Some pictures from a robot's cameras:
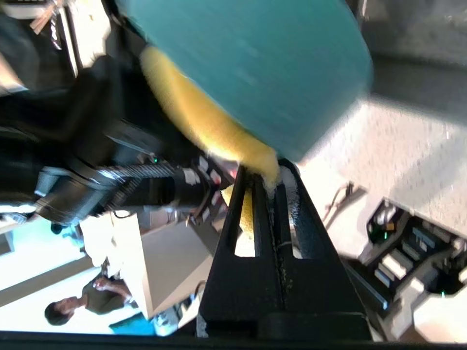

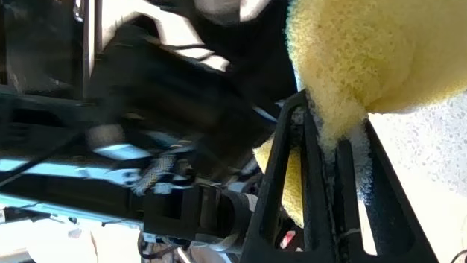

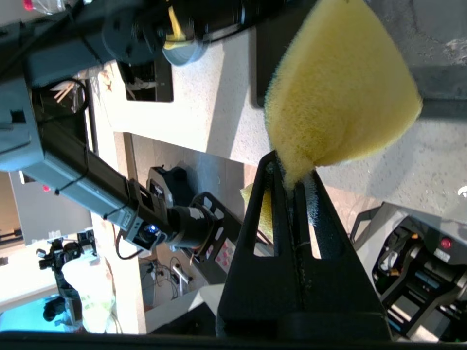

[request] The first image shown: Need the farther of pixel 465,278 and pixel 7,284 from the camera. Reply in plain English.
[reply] For pixel 465,278 versus pixel 7,284, the deeper object is pixel 7,284.
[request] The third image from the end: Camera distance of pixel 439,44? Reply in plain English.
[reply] Pixel 439,44 appears at a camera distance of 440 mm.
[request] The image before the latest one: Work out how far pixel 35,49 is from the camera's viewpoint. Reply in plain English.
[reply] From where the picture was taken, pixel 35,49 is about 1275 mm away.
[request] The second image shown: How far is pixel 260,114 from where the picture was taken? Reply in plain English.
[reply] The distance between the camera and pixel 260,114 comes out to 304 mm.
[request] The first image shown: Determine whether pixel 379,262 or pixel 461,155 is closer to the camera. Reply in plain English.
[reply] Between pixel 461,155 and pixel 379,262, the nearer to the camera turns out to be pixel 461,155.
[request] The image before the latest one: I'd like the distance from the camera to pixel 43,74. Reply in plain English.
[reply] Measured from the camera, pixel 43,74 is 1319 mm away.
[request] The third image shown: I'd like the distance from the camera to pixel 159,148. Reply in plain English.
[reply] Along the camera's viewing axis, pixel 159,148 is 2938 mm out.
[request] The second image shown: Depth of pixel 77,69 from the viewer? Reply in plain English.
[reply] The distance from the camera to pixel 77,69 is 1353 mm.
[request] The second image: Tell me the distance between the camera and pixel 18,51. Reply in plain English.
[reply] The depth of pixel 18,51 is 1258 mm.
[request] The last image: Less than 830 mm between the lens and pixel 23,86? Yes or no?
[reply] Yes
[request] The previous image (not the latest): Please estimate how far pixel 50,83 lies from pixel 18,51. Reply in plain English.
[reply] Measured in 3D, the distance from pixel 50,83 to pixel 18,51 is 115 mm.
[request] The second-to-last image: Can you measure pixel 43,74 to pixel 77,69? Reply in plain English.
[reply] The distance of pixel 43,74 from pixel 77,69 is about 85 mm.
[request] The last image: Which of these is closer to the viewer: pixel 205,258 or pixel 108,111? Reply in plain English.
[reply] Of pixel 108,111 and pixel 205,258, the one nearer the lens is pixel 205,258.
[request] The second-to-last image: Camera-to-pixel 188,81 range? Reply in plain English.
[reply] Judging by eye, pixel 188,81 is 283 mm from the camera.
